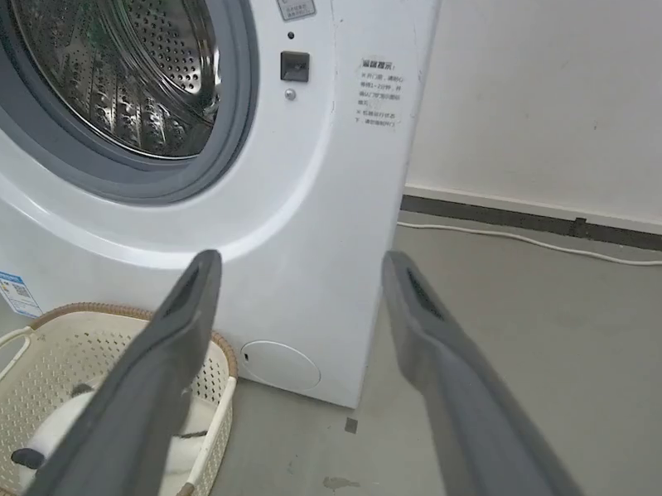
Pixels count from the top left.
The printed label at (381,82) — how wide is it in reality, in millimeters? Just about 33 mm.
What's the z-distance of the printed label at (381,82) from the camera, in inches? Its depth is about 12.4 in.
